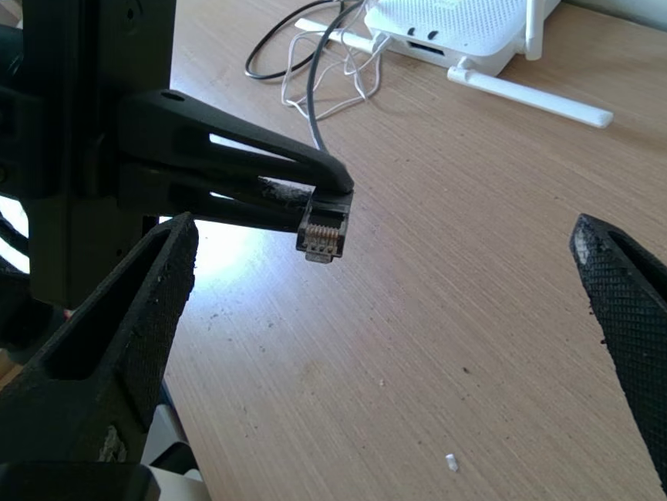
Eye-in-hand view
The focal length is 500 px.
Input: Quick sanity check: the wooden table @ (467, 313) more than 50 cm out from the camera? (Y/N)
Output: N
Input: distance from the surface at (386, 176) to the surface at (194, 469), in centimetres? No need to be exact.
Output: 32 cm
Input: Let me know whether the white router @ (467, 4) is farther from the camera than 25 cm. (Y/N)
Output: Y
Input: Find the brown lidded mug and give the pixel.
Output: I don't see a brown lidded mug.
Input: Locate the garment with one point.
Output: The camera can't see the garment from here.
